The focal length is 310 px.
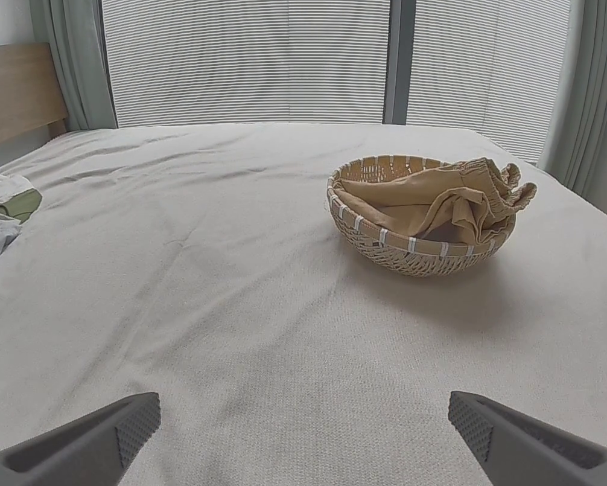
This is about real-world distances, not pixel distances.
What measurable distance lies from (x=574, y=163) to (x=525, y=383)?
4.976 ft

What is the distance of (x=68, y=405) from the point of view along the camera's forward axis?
23.0 centimetres

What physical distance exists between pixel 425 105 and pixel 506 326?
1.21m

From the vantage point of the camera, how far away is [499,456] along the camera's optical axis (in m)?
0.06

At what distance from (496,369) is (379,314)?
0.14m

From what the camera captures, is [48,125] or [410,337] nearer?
[410,337]

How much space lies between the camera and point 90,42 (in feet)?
3.52

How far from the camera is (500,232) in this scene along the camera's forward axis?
351mm

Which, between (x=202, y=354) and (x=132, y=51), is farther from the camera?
(x=132, y=51)

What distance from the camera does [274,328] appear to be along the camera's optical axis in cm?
32.5

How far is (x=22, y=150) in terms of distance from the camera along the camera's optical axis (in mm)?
1006

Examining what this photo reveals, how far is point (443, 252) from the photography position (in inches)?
13.22

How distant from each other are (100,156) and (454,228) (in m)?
1.06

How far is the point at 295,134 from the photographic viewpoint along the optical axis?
1094 millimetres

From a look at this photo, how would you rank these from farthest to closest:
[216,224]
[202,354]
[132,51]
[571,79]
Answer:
[132,51] → [571,79] → [216,224] → [202,354]

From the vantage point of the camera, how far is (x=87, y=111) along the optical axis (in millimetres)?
1241

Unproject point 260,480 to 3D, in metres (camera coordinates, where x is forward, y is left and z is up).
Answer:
(0.196, 0.031, -0.176)

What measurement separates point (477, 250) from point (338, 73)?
4.024 feet

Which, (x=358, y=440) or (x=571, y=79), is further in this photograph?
(x=571, y=79)

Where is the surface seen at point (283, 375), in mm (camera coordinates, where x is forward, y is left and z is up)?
(276, 19, -122)

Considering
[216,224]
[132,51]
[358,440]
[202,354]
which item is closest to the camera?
[358,440]

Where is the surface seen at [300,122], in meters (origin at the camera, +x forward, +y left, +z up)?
(1.396, 0.015, 0.562)

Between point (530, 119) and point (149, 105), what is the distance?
1.85 meters
